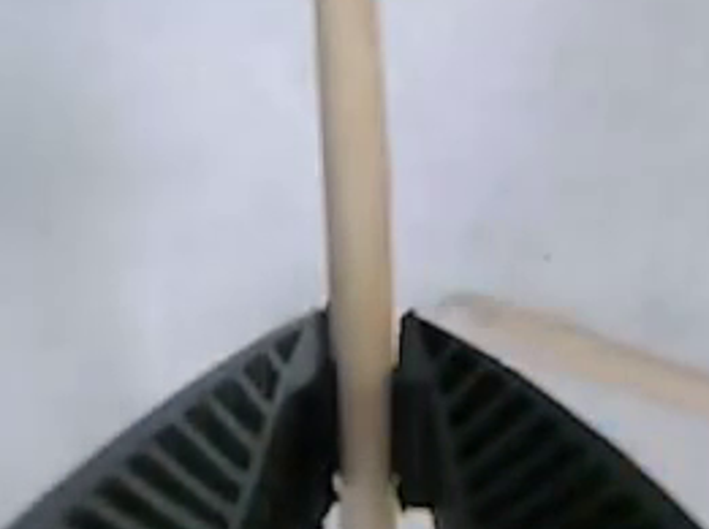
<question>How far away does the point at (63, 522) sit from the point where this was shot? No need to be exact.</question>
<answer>approx. 10 centimetres</answer>
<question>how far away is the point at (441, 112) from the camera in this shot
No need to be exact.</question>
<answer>approx. 16 centimetres</answer>
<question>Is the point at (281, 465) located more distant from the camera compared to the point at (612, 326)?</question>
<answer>no</answer>
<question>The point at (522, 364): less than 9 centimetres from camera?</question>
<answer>no</answer>
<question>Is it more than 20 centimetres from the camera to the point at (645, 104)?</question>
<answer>no</answer>
